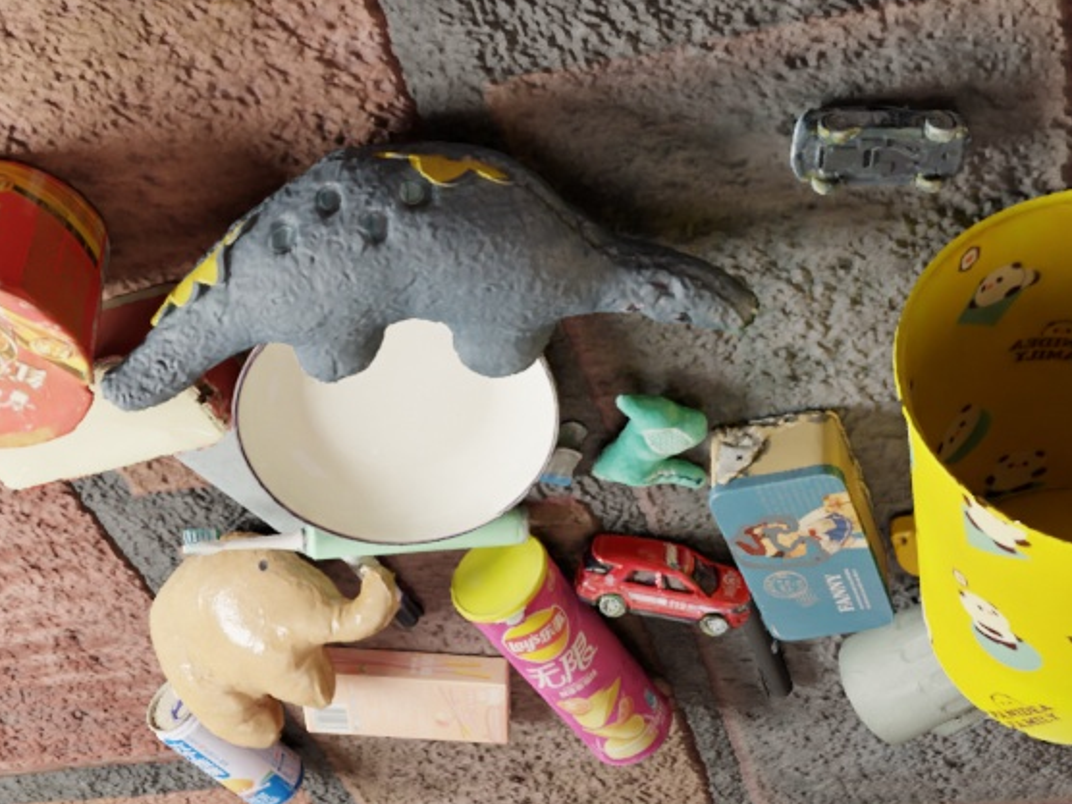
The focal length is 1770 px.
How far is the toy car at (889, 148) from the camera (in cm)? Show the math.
Edges: (790, 143), (968, 143)
Actual size across the line of sight ≈ 9.1 cm
Size in pixels = 968 − 790 = 178 px
Distance from the camera = focal length × actual size ÷ size in pixels = 1770 × 9.1 ÷ 178 = 90.5 cm
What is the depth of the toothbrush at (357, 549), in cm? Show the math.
Edges: (180, 551), (530, 529)
Actual size across the line of sight ≈ 22.7 cm
Size in pixels = √((530 − 180)² + (551 − 529)²) = 351 px
Distance from the camera = focal length × actual size ÷ size in pixels = 1770 × 22.7 ÷ 351 = 114.5 cm
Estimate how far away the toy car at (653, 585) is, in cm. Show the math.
Edges: (576, 575), (754, 608)
Actual size across the line of sight ≈ 12.1 cm
Size in pixels = √((754 − 576)² + (608 − 575)²) = 181 px
Distance from the camera = focal length × actual size ÷ size in pixels = 1770 × 12.1 ÷ 181 = 118.3 cm
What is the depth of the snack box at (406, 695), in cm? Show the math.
Edges: (302, 710), (508, 722)
Actual size across the line of sight ≈ 15.6 cm
Size in pixels = √((508 − 302)² + (722 − 710)²) = 206 px
Distance from the camera = focal length × actual size ÷ size in pixels = 1770 × 15.6 ÷ 206 = 134.0 cm
